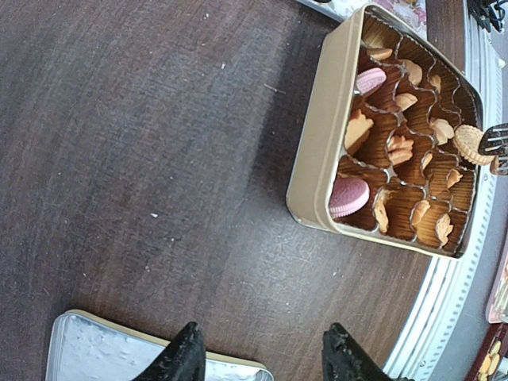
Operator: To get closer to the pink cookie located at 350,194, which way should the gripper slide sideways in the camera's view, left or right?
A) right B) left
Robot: A) right
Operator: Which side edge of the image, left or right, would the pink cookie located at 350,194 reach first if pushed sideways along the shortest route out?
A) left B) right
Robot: B) right
